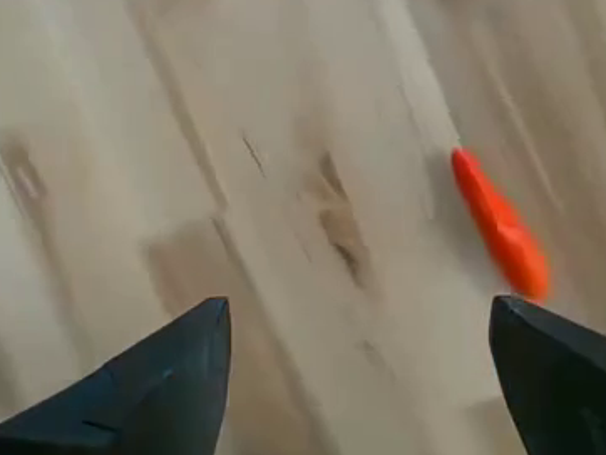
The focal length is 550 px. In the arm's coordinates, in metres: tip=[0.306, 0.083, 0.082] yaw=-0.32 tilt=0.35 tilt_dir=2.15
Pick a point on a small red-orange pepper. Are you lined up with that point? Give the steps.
Small red-orange pepper: pixel (499, 224)
Going straight down, the gripper lands at: (419, 244)
Error right in the picture ≈ 0.027 m
Error up in the picture ≈ 0.009 m
Picture right, in the arm's axes = (cos(yaw), sin(yaw)) = (cos(-0.32), sin(-0.32)) = (0.949, -0.315)
Picture up, in the arm's axes = (-sin(yaw), cos(yaw)) = (0.315, 0.949)
Move = error right × picture right + error up × picture up = 0.027 × (0.949, -0.315) + 0.009 × (0.315, 0.949) = (0.028, 0.000) m
Target = tip + move = (0.306, 0.083) + (0.028, 0.000) = (0.334, 0.083) m
Distance to move = √(0.028² + 0.000²) = 0.028 m
Lined up (within 0.02 m)? 0.028 ≥ 0.02, so no
